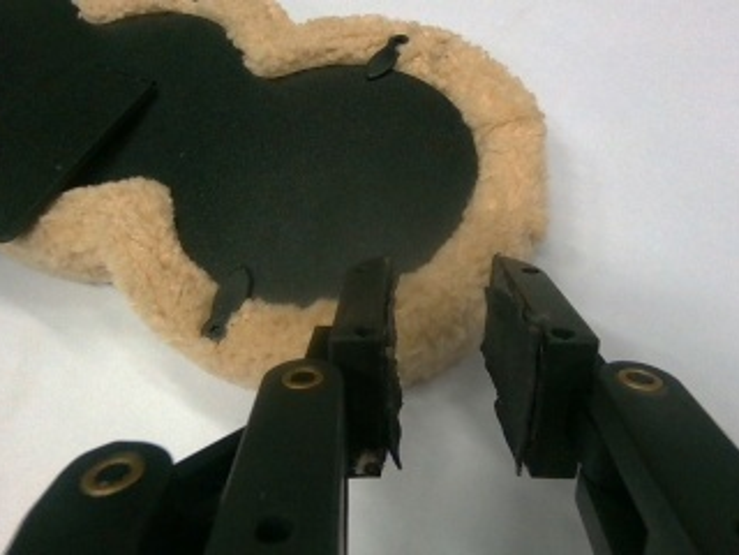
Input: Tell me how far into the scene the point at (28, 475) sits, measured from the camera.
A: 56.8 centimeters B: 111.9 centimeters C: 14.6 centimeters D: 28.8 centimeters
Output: C
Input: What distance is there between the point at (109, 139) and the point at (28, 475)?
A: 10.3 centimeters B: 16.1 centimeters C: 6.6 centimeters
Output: A
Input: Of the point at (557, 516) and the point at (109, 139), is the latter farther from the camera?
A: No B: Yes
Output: B
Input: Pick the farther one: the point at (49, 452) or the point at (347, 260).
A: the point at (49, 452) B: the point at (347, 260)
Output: A
